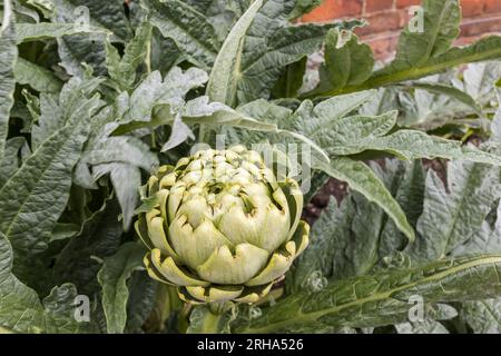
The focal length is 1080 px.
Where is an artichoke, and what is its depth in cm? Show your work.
Position in the image: (220, 226)
Edge pixels: (136, 221), (307, 230)
Span in the image = sqrt((307 - 136)**2 + (230 - 221)**2) = 171 px
True span ~ 10.5 cm
Depth = focal length * true span / span in the image = 1080 * 10.5 / 171 = 66.3 cm
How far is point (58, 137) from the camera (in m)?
0.69
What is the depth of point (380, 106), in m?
0.91
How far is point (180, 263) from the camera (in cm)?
66.2
